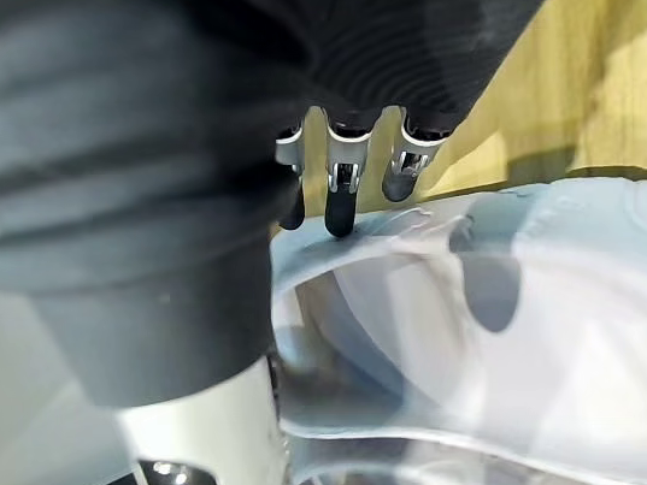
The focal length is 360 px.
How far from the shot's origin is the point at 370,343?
0.172 m

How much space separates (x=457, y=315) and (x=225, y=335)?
106 millimetres

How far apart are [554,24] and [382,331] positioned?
0.408ft

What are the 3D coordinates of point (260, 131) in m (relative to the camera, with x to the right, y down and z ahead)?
(-0.009, -0.015, 0.050)

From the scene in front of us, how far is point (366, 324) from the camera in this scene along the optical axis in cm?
17.2

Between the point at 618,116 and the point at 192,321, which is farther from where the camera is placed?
the point at 618,116

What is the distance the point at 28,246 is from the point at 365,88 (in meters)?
0.062

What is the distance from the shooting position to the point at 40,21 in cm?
3.2

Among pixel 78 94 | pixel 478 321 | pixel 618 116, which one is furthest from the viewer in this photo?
pixel 478 321

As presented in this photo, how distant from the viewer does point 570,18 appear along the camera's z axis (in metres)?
0.094

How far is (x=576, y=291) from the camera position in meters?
0.106

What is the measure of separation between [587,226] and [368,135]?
0.068 metres

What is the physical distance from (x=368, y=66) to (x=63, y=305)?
0.198 ft

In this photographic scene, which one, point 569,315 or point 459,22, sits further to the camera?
point 569,315

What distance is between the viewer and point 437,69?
0.069 metres

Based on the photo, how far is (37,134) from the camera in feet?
0.123

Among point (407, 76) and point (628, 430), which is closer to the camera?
point (407, 76)

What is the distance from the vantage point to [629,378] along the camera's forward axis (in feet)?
0.340

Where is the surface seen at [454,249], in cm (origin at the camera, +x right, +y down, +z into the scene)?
(4.4, 0.2, 12.2)

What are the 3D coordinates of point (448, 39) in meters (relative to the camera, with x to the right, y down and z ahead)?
(0.020, -0.033, 0.060)

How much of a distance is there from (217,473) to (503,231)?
100 millimetres

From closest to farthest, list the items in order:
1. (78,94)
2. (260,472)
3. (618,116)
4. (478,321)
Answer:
(78,94) → (260,472) → (618,116) → (478,321)

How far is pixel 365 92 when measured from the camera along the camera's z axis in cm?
7.4
